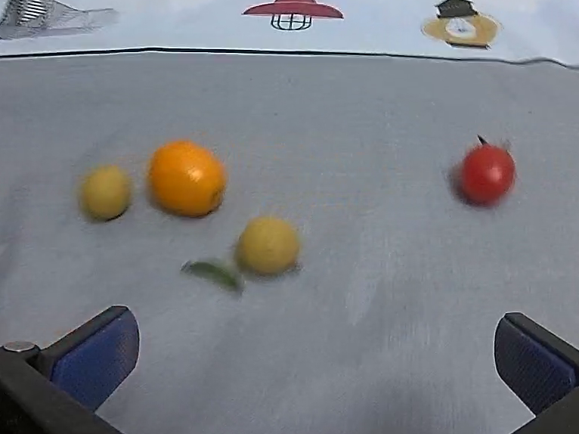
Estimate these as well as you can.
lens-to-green leaf distance	0.255 m.
required jaw opening for the red cherry tomato	0.031 m.
